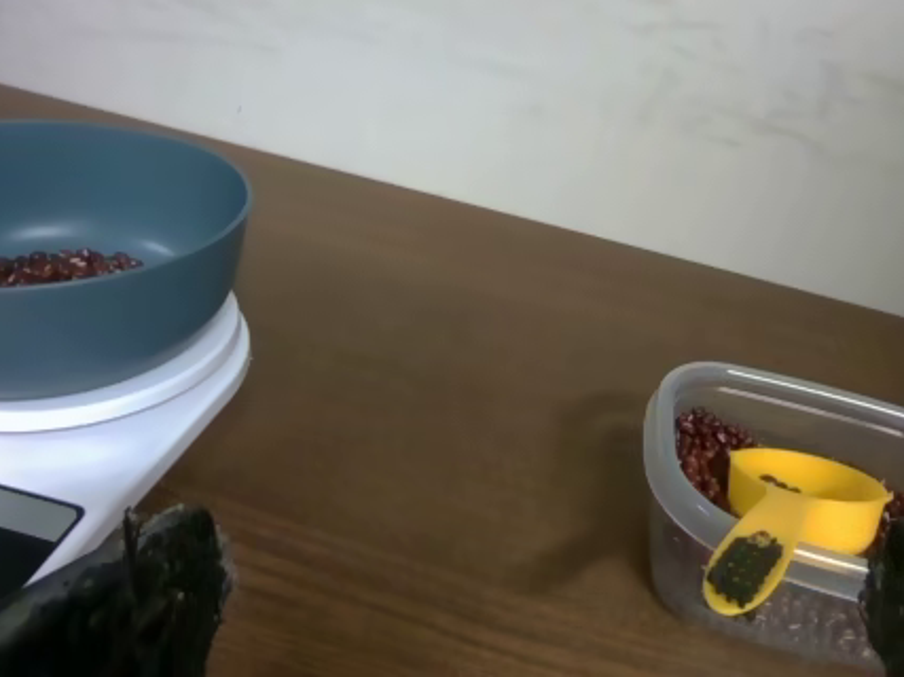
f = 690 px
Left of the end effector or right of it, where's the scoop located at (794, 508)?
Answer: Going by the photo, right.
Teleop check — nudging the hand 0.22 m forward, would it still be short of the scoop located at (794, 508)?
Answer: No
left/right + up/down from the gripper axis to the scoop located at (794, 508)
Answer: It's 0.089 m to the right and 0.109 m down in the gripper's frame.
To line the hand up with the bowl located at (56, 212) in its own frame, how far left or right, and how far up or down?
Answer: To line the gripper up with the bowl located at (56, 212) in its own frame, it should move 0.261 m to the left and 0.037 m down.
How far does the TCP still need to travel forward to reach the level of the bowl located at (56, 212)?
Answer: Roughly 0.266 m.
